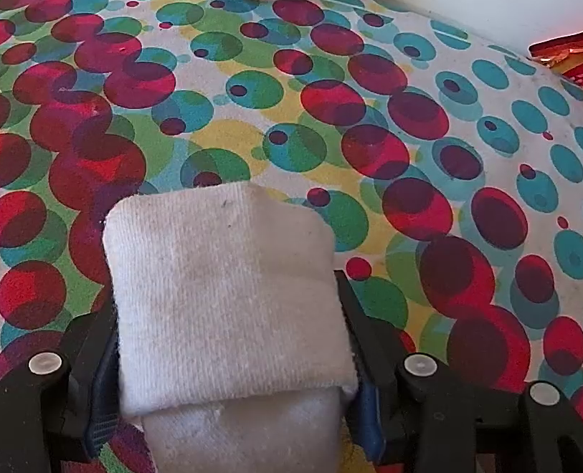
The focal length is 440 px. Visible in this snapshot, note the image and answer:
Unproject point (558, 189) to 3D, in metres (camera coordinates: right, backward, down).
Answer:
(0.127, -0.181, -0.017)

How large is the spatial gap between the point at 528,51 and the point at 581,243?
0.477ft

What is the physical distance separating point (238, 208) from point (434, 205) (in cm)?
9.8

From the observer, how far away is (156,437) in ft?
0.24

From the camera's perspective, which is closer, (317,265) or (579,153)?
(317,265)

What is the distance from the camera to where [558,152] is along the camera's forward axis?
0.20m

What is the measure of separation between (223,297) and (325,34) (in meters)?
0.17

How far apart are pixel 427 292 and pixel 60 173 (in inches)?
5.31

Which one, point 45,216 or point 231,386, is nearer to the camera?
point 231,386

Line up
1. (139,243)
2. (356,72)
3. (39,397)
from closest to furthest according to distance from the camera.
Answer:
(39,397)
(139,243)
(356,72)

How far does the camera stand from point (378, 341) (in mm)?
91

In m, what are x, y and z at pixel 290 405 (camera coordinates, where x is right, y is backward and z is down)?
(0.000, -0.078, 0.031)

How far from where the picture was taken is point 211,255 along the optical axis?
86mm

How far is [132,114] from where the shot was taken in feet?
0.53

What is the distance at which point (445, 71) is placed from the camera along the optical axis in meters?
0.21

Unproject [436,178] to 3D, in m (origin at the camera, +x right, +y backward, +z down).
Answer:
(0.059, -0.170, -0.022)

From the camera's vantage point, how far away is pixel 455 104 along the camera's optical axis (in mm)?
198

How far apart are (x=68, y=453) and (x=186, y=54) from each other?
173mm

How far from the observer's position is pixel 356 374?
85 mm

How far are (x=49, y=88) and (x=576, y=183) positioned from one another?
0.25 metres

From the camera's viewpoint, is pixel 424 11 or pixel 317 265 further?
pixel 424 11

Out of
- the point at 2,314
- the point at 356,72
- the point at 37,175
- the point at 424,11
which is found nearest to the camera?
the point at 2,314

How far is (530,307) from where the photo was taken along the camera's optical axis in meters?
0.15
